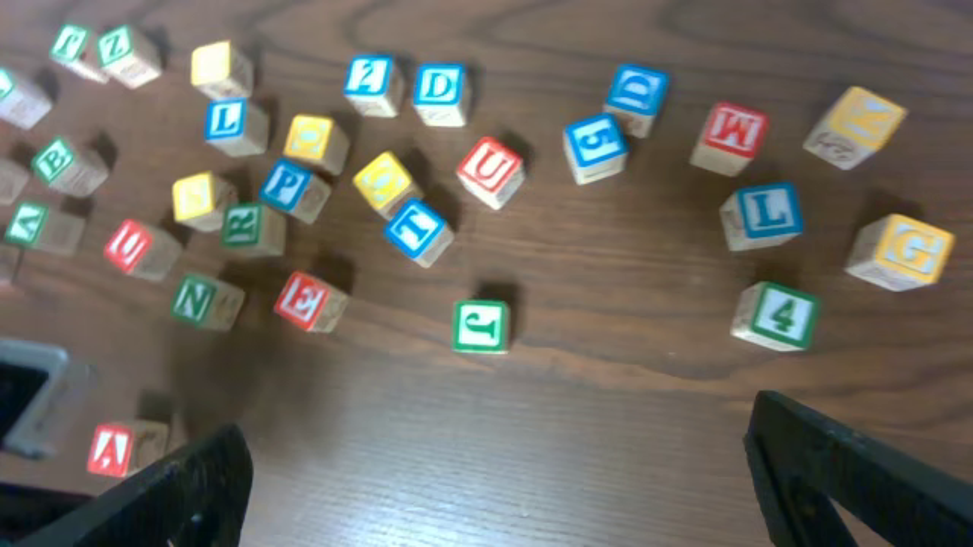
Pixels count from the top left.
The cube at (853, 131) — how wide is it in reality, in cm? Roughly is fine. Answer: About 3 cm.
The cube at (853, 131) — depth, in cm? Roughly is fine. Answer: 28 cm, roughly.
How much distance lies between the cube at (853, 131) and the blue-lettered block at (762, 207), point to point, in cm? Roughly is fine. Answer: It comes to 7 cm.
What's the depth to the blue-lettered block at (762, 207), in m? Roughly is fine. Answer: Maybe 0.28 m.
